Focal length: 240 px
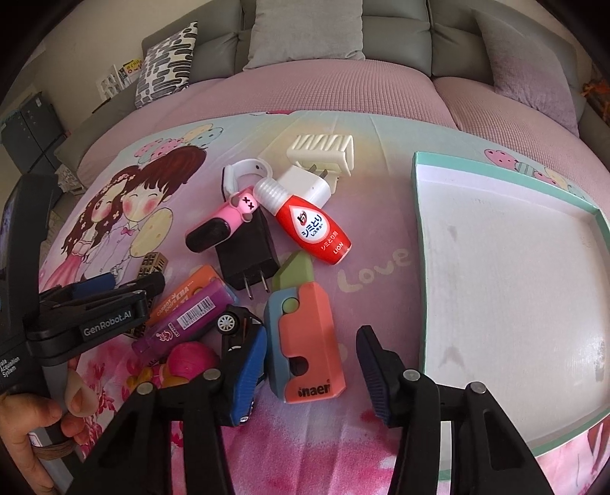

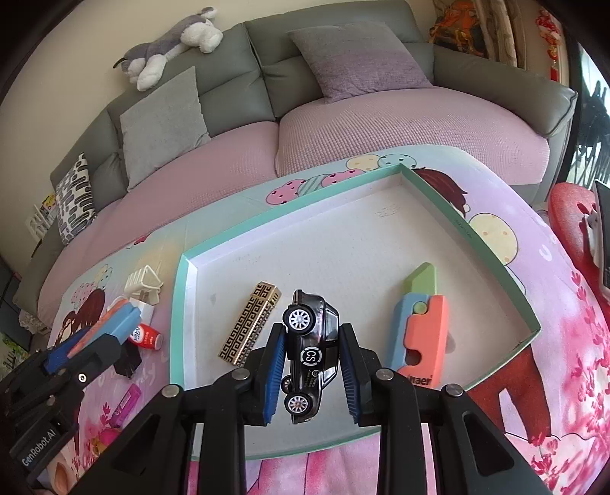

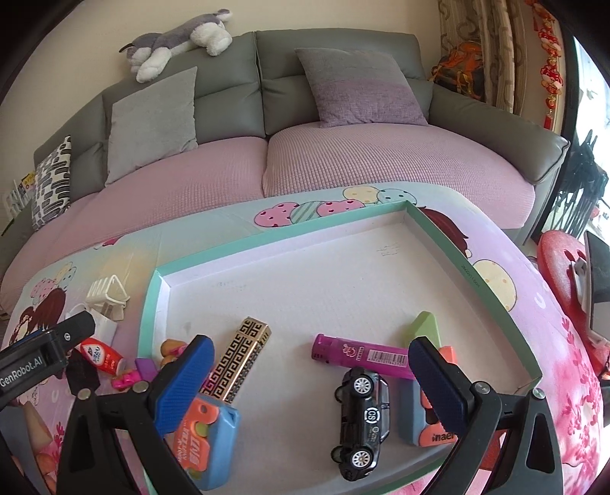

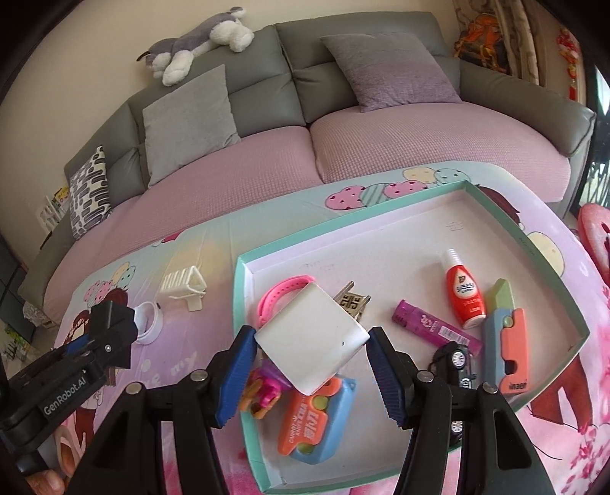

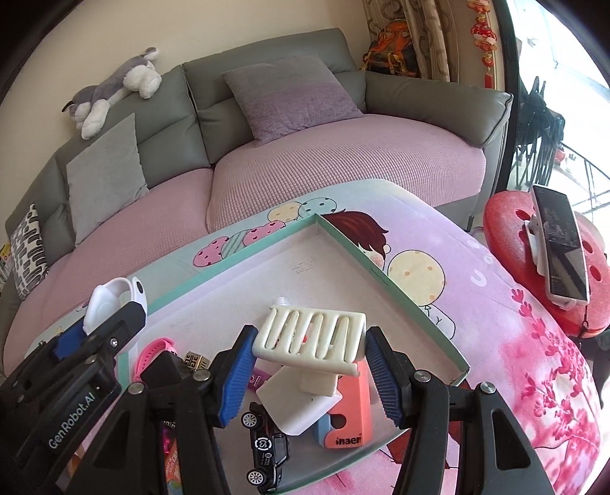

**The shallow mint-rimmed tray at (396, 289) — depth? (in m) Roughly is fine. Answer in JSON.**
{"estimate_m": 0.19}

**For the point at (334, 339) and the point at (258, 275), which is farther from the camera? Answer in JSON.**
{"estimate": "point at (258, 275)"}

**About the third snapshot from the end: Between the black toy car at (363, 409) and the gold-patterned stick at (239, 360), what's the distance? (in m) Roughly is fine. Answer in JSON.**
{"estimate_m": 0.09}

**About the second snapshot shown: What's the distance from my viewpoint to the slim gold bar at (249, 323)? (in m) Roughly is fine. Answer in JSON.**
{"estimate_m": 0.19}

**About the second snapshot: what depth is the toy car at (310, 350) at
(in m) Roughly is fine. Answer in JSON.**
{"estimate_m": 0.11}

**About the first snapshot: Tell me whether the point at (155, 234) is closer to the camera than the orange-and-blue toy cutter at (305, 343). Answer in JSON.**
{"estimate": false}

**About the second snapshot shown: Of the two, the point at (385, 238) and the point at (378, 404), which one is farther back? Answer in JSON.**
{"estimate": "point at (385, 238)"}

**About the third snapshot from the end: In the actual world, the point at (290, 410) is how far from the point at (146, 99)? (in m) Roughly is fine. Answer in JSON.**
{"estimate_m": 1.01}

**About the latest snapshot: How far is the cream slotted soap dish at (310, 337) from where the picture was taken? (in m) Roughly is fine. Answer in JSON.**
{"estimate_m": 0.10}

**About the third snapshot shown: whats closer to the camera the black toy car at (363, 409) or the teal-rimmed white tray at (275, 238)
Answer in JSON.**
{"estimate": "black toy car"}

